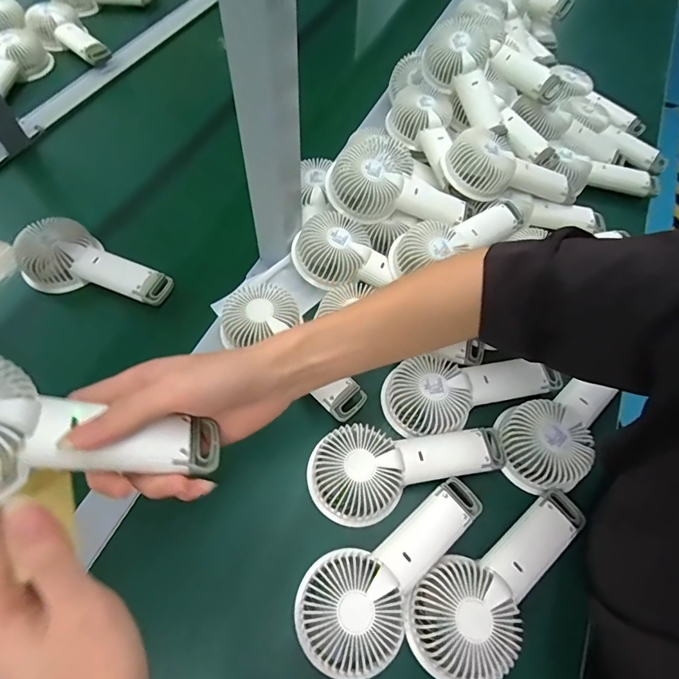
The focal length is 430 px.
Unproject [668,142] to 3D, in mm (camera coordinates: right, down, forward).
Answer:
(1279, -766, 1667)

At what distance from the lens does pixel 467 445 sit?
0.404 meters

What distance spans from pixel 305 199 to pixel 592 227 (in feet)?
1.223

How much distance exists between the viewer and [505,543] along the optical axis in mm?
365

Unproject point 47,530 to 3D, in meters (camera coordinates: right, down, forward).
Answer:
(-0.136, 0.089, 0.200)

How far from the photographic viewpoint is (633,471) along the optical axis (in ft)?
0.900

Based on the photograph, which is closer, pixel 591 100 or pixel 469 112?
pixel 469 112

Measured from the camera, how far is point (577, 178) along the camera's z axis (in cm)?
59.3

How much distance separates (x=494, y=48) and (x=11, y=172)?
2.290 ft

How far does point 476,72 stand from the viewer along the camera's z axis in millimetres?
557

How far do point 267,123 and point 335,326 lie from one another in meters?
0.189

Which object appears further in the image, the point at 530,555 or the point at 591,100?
the point at 591,100

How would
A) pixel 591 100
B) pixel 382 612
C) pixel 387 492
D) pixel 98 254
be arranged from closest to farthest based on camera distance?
pixel 382 612 < pixel 387 492 < pixel 98 254 < pixel 591 100

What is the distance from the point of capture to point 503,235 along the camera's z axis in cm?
50.9

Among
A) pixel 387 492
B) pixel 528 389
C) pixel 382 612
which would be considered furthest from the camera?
pixel 528 389

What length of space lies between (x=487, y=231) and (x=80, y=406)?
44.1 cm

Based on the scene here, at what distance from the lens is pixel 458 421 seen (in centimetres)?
41.6

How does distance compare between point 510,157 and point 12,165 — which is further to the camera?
point 12,165

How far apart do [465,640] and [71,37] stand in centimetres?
95.9

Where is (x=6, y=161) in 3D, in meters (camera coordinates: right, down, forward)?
(-0.465, -0.249, 0.600)

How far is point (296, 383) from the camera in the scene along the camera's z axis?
31.2cm

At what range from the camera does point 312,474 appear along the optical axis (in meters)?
0.391

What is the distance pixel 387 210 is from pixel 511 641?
42.3cm
